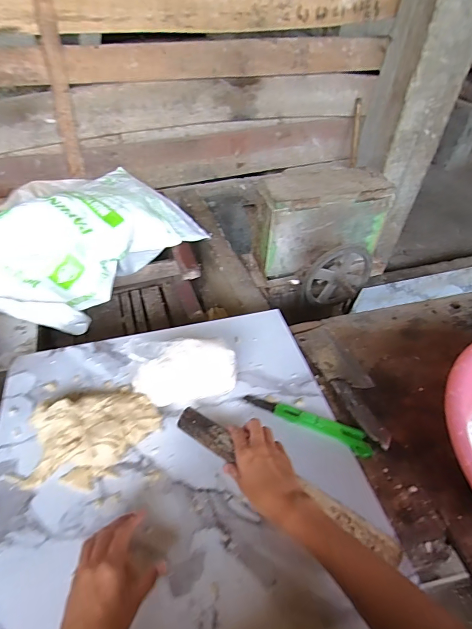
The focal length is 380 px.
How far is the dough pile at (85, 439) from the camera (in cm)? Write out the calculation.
Endpoints: (20, 488), (132, 390)
Real size ≈ 21.0 cm
Apparent size = √((132 − 20)² + (488 − 390)²) = 149 px
Depth = focal length × real size ÷ apparent size = 380 × 21.0 ÷ 149 = 53.6 cm
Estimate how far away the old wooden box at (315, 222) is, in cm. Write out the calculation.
Endpoints: (256, 200), (393, 200)
Real size ≈ 38.6 cm
Apparent size = 393 − 256 = 137 px
Depth = focal length × real size ÷ apparent size = 380 × 38.6 ÷ 137 = 107.1 cm
